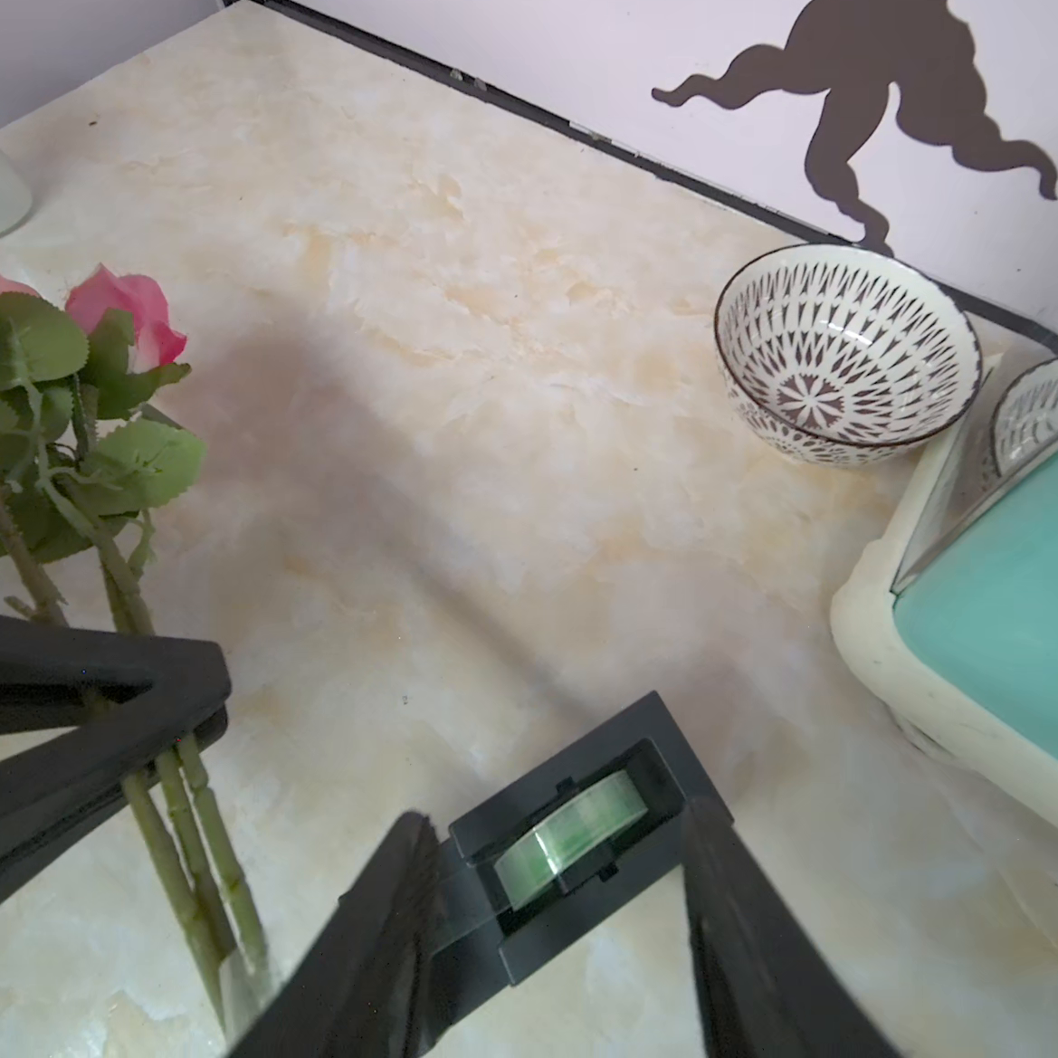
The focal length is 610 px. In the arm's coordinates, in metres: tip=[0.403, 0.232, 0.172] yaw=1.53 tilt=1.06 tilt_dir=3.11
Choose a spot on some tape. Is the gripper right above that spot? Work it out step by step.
Tape: at (576, 834)
Going straight down, the gripper lands at: (565, 885)
Offset right in the image ~ 0.004 m
Offset up in the image ~ 0.011 m
Image right, in the arm's axes = (cos(yaw), sin(yaw)) = (cos(1.53), sin(1.53)) = (0.041, 0.999)
Image up, in the arm's axes = (-sin(yaw), cos(yaw)) = (-0.999, 0.041)
Move = offset right * image right + offset up * image up = 0.004 * (0.041, 0.999) + 0.011 * (-0.999, 0.041) = (-0.011, 0.004) m
Goal = tip + move = (0.403, 0.232) + (-0.011, 0.004) = (0.392, 0.236) m
Distance to move = sqrt((-0.011)**2 + 0.004**2) = 0.012 m
Lined up (within 0.02 m)? 0.012 < 0.02, so yes
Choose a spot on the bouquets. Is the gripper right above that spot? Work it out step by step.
Bouquets: at (20, 376)
Going straight down, the gripper lands at: (565, 885)
Offset right in the image ~ -0.181 m
Offset up in the image ~ 0.130 m
Image right, in the arm's axes = (cos(yaw), sin(yaw)) = (cos(1.53), sin(1.53)) = (0.041, 0.999)
Image up, in the arm's axes = (-sin(yaw), cos(yaw)) = (-0.999, 0.041)
Move = offset right * image right + offset up * image up = -0.181 * (0.041, 0.999) + 0.130 * (-0.999, 0.041) = (-0.137, -0.175) m
Goal = tip + move = (0.403, 0.232) + (-0.137, -0.175) = (0.266, 0.057) m
Distance to move = sqrt((-0.137)**2 + (-0.175)**2) = 0.222 m
Lined up (within 0.02 m)? 0.222 >= 0.02, so no
